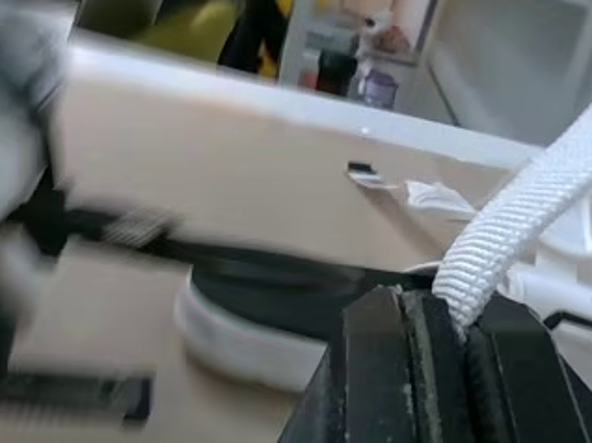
(1) Please tell me whether pixel [362, 242] or pixel [239, 373] is farther from the camera.
Solution: pixel [362, 242]
(2) Pixel [198, 302] is how far from the camera? Round it.
Solution: Approximately 11 inches.
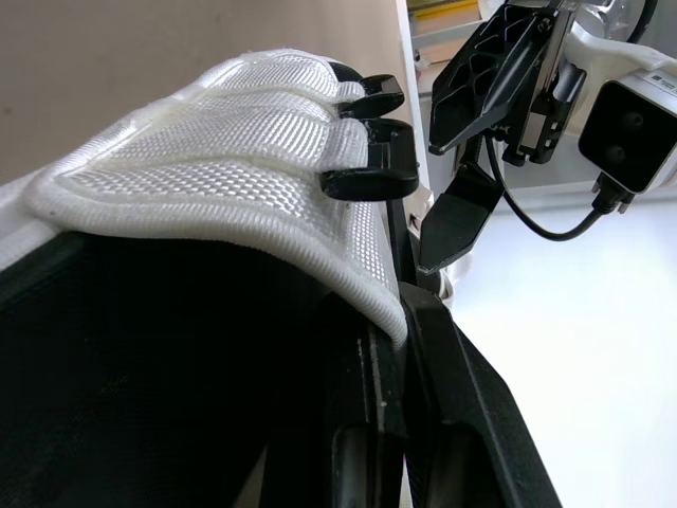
(3) Please tell me whether pixel [425, 252] or pixel [325, 220] is farther from the camera.
Solution: pixel [425, 252]
(4) Pixel [415, 310] is how far from the camera? Round it.
Solution: Approximately 3 inches.
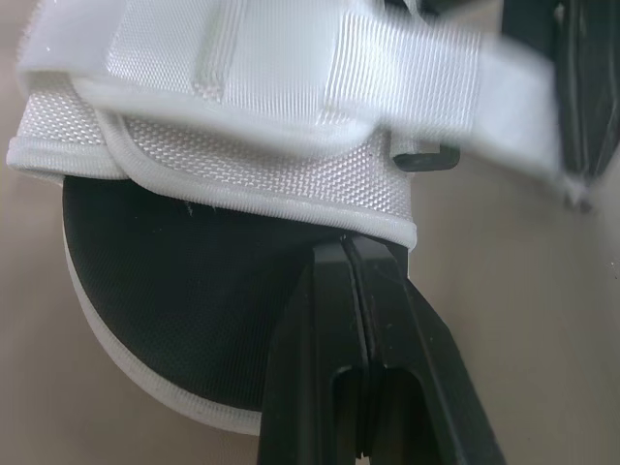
(5) Pixel [417, 82] is how far from the camera? Round it.
Solution: Approximately 4 inches.
